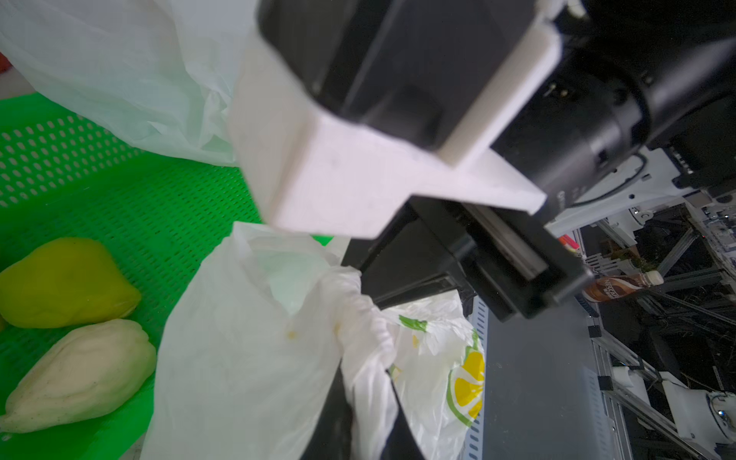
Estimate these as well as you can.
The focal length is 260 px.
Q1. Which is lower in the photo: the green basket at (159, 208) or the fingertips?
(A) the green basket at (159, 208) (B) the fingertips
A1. (B) the fingertips

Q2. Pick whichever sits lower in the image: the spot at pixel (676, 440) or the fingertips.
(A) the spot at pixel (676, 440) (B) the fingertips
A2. (A) the spot at pixel (676, 440)

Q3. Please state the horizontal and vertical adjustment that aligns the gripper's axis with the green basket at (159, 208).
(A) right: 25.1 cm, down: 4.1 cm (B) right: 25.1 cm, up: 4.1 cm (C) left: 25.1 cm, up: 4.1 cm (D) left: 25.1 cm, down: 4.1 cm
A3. (D) left: 25.1 cm, down: 4.1 cm

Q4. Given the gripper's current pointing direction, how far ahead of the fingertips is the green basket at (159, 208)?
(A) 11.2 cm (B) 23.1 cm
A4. (B) 23.1 cm

